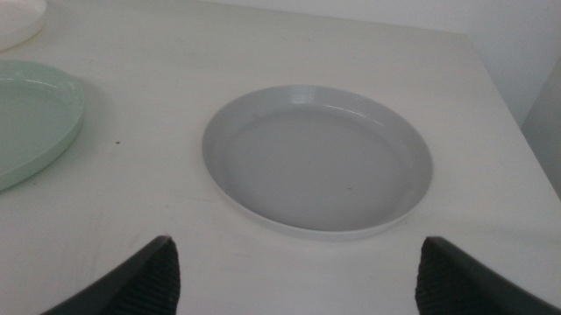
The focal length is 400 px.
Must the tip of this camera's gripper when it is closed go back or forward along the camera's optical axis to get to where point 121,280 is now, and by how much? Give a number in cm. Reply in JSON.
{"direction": "back", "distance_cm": 3.2}

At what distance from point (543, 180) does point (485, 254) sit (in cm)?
11.3

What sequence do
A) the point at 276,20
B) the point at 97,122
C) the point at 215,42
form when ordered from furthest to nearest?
the point at 276,20 > the point at 215,42 > the point at 97,122

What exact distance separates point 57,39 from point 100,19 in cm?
7.3

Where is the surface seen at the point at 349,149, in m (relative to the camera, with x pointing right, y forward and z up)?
(0.065, 0.343, 0.009)

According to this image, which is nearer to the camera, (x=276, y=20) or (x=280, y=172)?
(x=280, y=172)

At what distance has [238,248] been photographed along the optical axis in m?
0.256

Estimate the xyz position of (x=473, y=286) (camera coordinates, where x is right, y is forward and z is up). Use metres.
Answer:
(0.045, 0.089, -0.028)

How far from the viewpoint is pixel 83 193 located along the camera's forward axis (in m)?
0.286

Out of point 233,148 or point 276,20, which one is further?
point 276,20

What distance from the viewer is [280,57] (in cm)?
47.7

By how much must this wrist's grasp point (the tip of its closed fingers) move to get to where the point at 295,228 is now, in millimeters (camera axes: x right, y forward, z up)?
(6, 137, -13)

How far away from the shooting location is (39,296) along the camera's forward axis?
22.3 cm

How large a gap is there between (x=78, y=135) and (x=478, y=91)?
0.409m

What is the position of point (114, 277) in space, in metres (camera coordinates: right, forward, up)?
(-0.036, 0.089, -0.026)

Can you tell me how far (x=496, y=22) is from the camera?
0.553m

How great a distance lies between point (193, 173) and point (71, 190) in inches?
3.41

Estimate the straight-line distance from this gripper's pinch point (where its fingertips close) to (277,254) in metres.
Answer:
0.139

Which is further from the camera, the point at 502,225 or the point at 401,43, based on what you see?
the point at 401,43

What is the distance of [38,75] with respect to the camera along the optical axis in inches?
15.07

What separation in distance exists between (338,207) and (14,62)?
0.338 m

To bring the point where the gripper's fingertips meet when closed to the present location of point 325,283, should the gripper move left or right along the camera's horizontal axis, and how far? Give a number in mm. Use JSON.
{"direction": "right", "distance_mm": 23}

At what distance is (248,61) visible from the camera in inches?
18.14

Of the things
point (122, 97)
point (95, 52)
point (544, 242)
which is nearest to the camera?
point (544, 242)

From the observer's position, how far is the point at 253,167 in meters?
0.318

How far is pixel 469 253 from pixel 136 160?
0.253 m

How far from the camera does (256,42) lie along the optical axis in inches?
19.83
